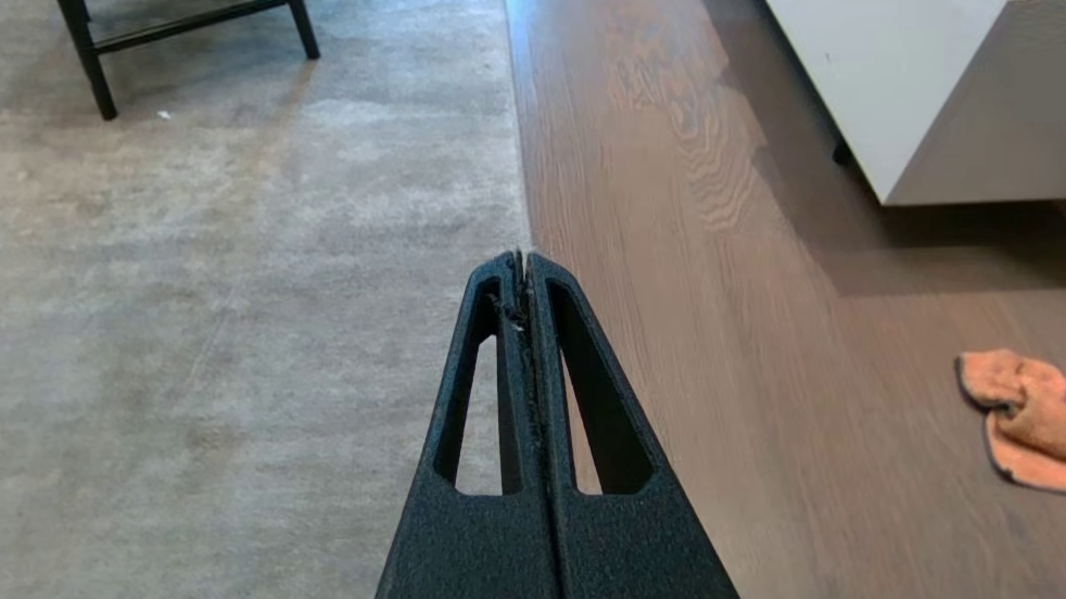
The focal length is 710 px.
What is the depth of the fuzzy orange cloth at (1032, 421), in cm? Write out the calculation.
Real size ~ 10.9 cm
Endpoints: (988, 452), (1065, 399)
Size in the image = sqrt((1065 - 988)**2 + (452 - 399)**2) = 93 px
Distance from the camera = focal length * real size / size in the image = 710 * 10.9 / 93 = 83.2 cm
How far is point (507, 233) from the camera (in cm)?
108.5
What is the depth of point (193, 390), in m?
0.938
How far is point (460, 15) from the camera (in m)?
1.476
